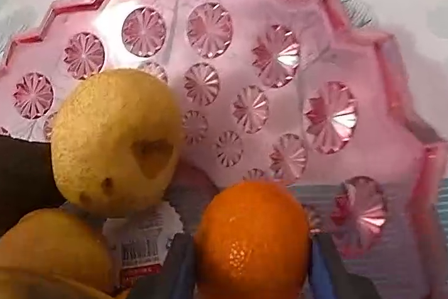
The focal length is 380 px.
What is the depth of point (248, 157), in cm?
19.1
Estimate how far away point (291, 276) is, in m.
0.11
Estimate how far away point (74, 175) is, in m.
0.15
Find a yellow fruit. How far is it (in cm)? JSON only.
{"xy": [115, 135], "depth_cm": 15.2}
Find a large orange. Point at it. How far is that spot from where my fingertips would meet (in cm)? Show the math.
Where the fingertips would meet: at (254, 249), depth ≈ 12.9 cm
Large orange: at (251, 240), depth ≈ 10.7 cm
Ahead = object depth − fingertip depth = 10.7 − 12.9 = -2.2 cm
Right of the fingertips ≈ -0.1 cm
Down from the fingertips ≈ -0.9 cm
Distance = √(ahead² + right² + down²) = √((-2.2)² + (-0.1)² + (-0.9)²) = 2.4 cm
